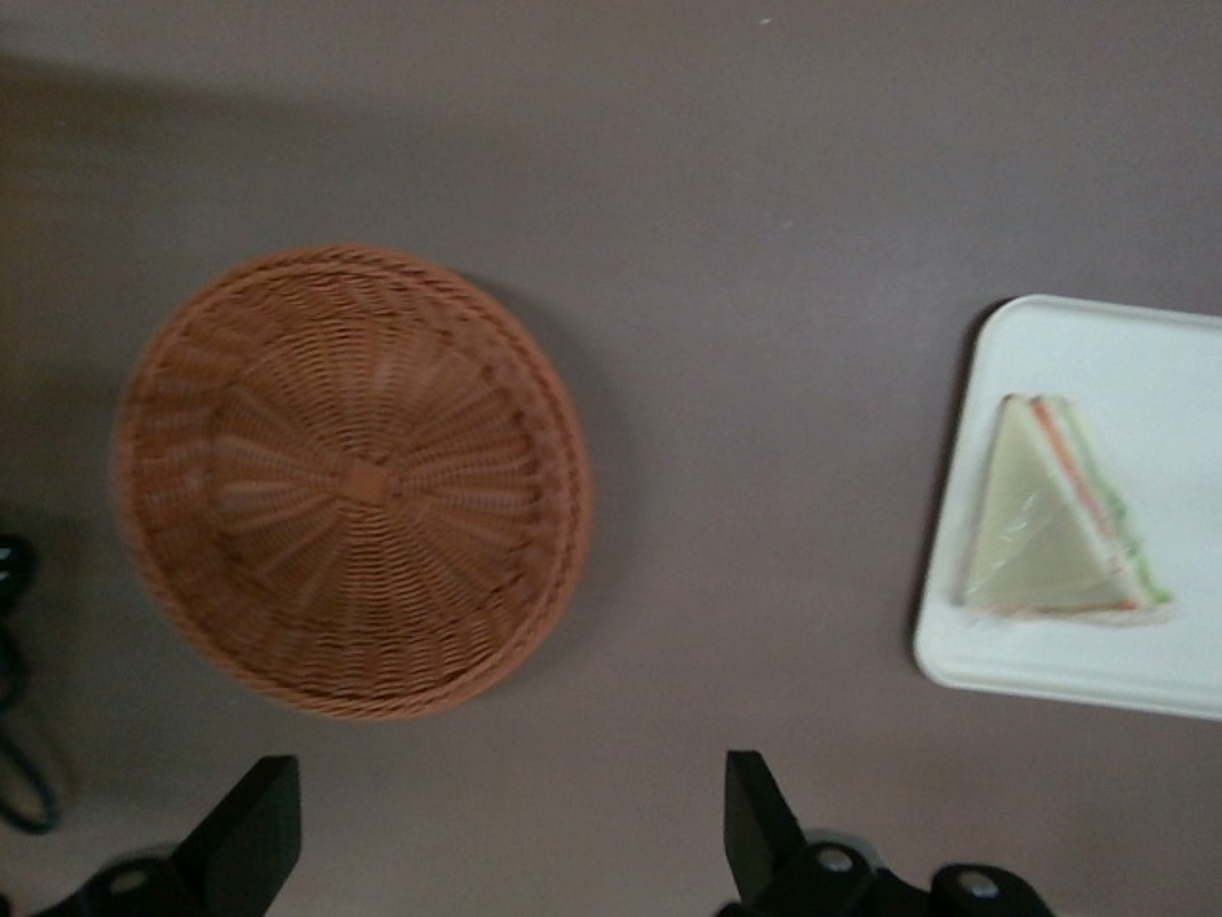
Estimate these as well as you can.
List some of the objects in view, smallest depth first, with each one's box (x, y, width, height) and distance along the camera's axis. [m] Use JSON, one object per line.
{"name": "wrapped sandwich", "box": [964, 395, 206, 218], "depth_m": 0.467}
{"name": "white tray", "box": [915, 296, 307, 422], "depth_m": 0.479}
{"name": "brown wicker basket", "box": [115, 246, 477, 472], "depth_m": 0.484}

